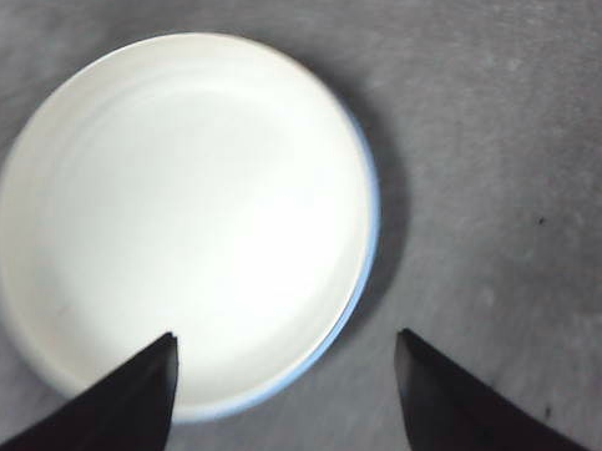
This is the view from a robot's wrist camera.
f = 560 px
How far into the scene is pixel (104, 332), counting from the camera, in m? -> 0.300
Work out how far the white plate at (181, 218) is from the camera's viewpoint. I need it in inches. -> 12.2
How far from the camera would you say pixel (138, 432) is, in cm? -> 9.8
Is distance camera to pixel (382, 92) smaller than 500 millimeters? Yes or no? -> yes
